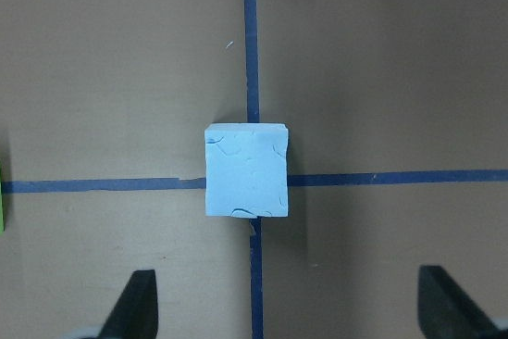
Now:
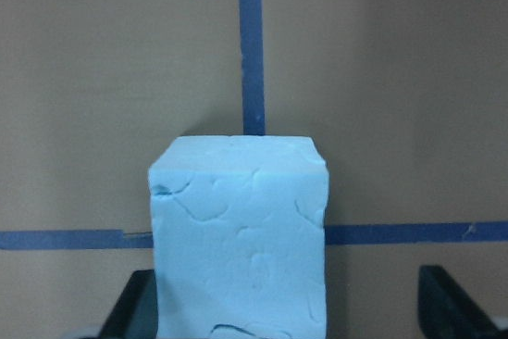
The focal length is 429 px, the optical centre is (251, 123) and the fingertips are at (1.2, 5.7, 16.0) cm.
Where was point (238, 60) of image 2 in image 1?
[244, 82]
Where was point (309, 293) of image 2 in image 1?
[279, 191]
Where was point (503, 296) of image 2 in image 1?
[394, 217]
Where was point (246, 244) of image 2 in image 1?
[250, 167]
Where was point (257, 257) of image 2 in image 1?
[255, 173]
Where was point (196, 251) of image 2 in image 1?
[227, 170]
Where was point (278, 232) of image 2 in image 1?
[265, 160]
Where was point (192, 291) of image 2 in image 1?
[224, 190]
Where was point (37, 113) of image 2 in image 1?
[134, 111]
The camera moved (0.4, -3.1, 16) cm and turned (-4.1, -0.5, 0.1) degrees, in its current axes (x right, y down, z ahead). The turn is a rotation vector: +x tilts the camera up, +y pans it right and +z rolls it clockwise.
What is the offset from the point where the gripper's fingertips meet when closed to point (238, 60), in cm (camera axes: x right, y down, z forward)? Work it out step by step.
Same point in image 1: (244, 82)
Lens distortion: small, but the shift is too small to rely on once the turn is undone
Depth ≈ 19.2 cm
Right of the camera = (x − centre x) × depth ÷ focal length = (238 − 251) × 19.2 ÷ 429 = -0.6 cm
Down from the camera = (y − centre y) × depth ÷ focal length = (60 − 123) × 19.2 ÷ 429 = -2.8 cm
Offset = (right, down, depth) − fingertips = (-0.6, -2.8, 19.2) − (1.2, 5.7, 16.0) = (-1.8, -8.5, 3.2) cm
Between the fingers? no
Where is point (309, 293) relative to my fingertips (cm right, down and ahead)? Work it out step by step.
Same point in image 1: (279, 191)
Lens distortion: small
With the camera's turn undone = (279, 191) rotated by (4.1, 0.5, -0.1) degrees = (283, 160)
Parallax in y = 160 − 293 = -133 px
Pixels from centre = 160 − 123 = 37 px
Depth = (focal length × move down − pixels from centre × move ahead) ÷ parallax = (429 × (-3.1) − 37 × 16) ÷ (-133) = (-1329.9 − 592) ÷ (-133) = -1921.9 ÷ (-133) = 14.5 cm
Right of the camera = (x − centre x) × depth ÷ focal length = (309 − 251) × 14.5 ÷ 429 = 2.0 cm
Down from the camera = (y − centre y) × depth ÷ focal length = (293 − 123) × 14.5 ÷ 429 = 5.7 cm
Offset = (right, down, depth) − fingertips = (2.0, 5.7, 14.5) − (1.2, 5.7, 16.0) = (0.8, 0.0, -1.5) cm
Between the fingers? yes
